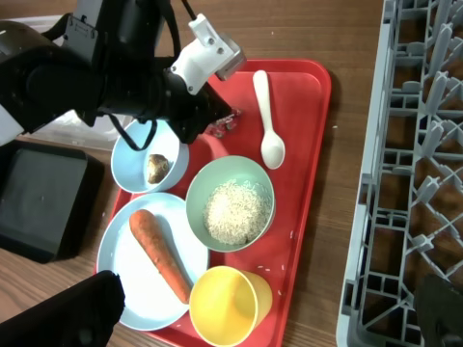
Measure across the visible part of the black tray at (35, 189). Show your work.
True size ≈ 19.2 cm
Opposite edges: (12, 251), (52, 146)
Apparent size = sqrt((52 - 12)^2 + (251 - 146)^2) = 112 px
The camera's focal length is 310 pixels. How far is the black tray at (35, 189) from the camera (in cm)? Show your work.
Distance = focal length * true size / apparent size = 310 * 19.2 / 112 = 53.1 cm
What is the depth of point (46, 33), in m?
0.284
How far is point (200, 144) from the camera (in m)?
0.473
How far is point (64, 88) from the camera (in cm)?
24.6
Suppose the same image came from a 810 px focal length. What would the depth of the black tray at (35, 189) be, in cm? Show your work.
Distance = focal length * true size / apparent size = 810 * 19.2 / 112 = 138.9 cm
